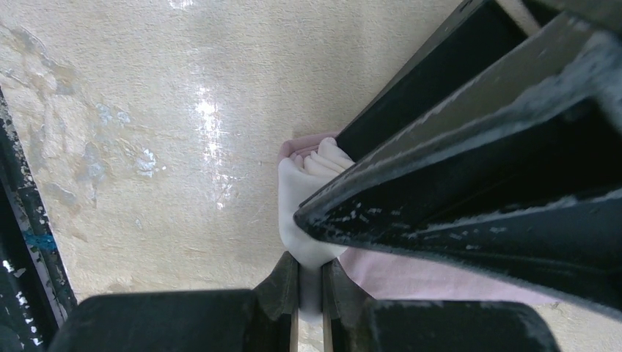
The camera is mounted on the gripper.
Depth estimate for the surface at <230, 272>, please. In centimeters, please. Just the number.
16.0

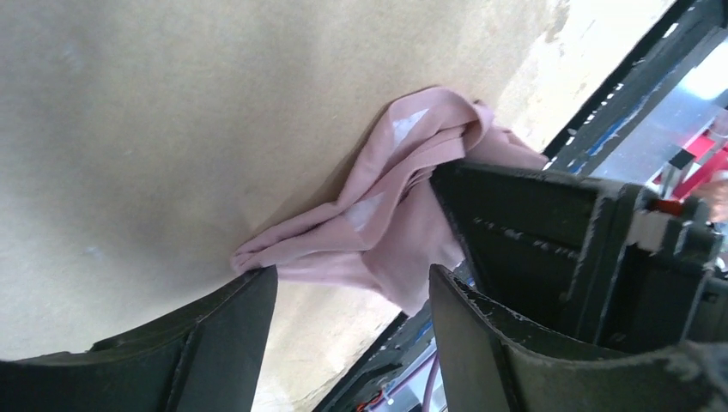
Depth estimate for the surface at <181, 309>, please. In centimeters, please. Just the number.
9.4

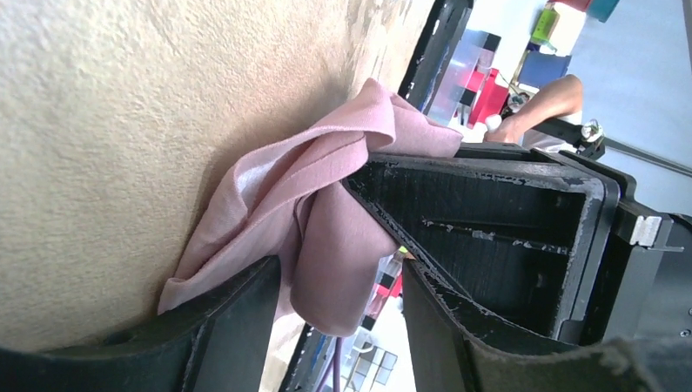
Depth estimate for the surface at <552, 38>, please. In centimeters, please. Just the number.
223.8

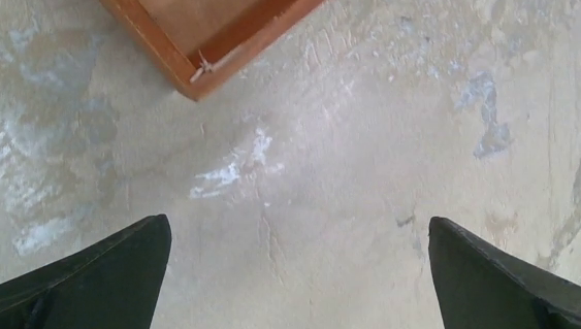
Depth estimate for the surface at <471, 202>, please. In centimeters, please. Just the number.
27.9

